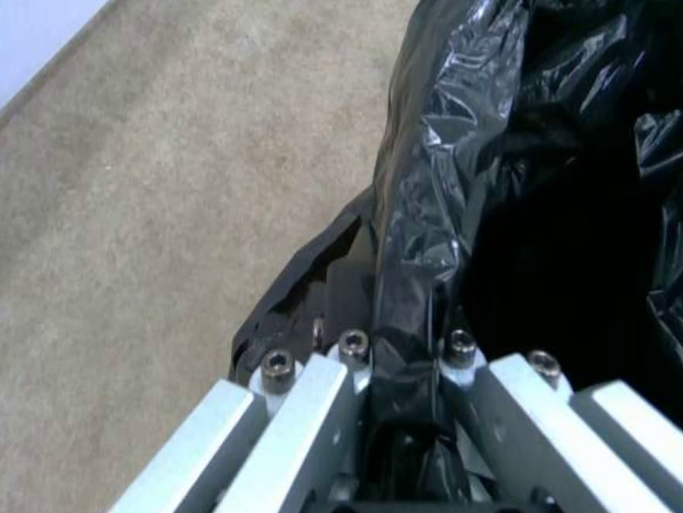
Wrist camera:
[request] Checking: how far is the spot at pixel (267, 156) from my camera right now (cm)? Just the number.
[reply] 56.5
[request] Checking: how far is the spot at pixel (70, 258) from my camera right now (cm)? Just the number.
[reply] 46.7
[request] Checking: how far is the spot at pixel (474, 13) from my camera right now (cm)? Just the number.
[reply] 11.5
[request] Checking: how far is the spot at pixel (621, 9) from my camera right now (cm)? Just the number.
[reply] 15.3
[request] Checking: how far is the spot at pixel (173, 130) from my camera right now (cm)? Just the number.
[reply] 56.0
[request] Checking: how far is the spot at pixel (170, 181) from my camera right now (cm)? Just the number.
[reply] 52.6
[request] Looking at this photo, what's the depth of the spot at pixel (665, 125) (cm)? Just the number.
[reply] 17.1
